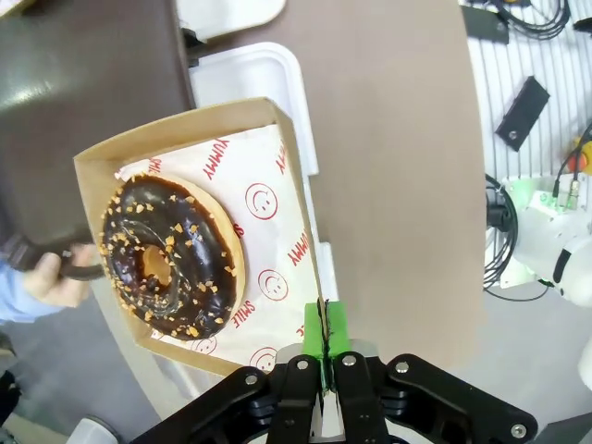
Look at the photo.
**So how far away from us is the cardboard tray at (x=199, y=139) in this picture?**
15.2 centimeters, roughly.

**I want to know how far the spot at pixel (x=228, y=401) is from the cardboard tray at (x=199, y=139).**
Around 11.6 centimeters.

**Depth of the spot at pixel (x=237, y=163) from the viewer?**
Around 14.9 centimeters.

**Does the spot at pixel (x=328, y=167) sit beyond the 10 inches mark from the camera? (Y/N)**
Y

